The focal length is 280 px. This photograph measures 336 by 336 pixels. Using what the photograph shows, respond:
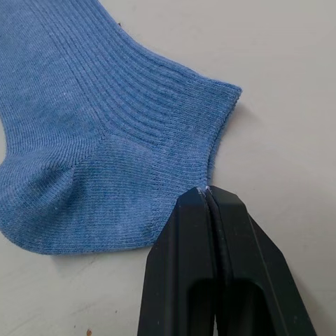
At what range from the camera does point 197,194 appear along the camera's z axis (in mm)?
87

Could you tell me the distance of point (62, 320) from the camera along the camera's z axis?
0.104 m

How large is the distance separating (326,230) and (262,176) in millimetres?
29

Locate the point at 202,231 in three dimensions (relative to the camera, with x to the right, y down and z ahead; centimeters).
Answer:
(0.9, 1.6, 6.7)

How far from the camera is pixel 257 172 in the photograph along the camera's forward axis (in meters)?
0.102

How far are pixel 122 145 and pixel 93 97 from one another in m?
0.030

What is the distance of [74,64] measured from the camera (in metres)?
0.134

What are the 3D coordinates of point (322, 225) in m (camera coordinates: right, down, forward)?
(0.054, 0.020, 0.093)

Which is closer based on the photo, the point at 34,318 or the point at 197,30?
the point at 34,318

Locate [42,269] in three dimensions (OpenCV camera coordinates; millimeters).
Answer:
(-50, 41, 110)

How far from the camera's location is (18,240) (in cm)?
10.0

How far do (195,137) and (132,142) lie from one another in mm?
26

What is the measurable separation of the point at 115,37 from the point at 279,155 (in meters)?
0.097

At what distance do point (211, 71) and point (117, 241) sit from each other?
0.266 ft

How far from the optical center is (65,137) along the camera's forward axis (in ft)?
0.389

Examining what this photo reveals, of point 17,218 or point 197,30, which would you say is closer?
point 17,218

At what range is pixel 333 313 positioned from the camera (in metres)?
0.083

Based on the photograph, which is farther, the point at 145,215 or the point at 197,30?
the point at 197,30

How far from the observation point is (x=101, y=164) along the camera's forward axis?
0.109 metres

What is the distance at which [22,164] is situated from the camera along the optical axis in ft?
0.364

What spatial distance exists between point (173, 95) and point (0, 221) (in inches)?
3.17
